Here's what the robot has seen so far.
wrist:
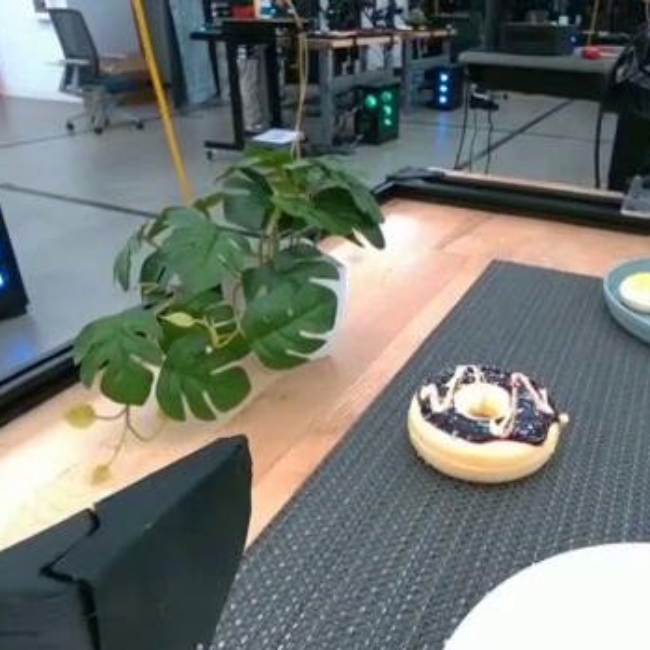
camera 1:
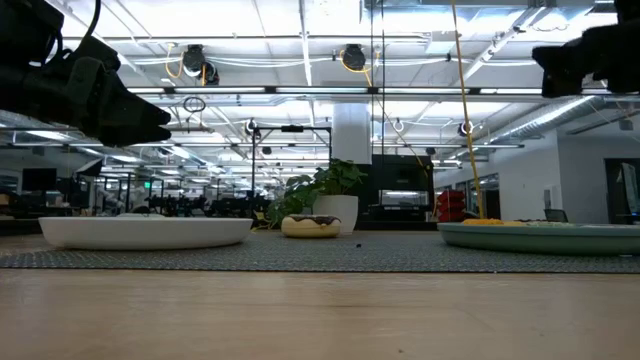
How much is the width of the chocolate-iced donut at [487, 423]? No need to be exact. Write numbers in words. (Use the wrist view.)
eight centimetres
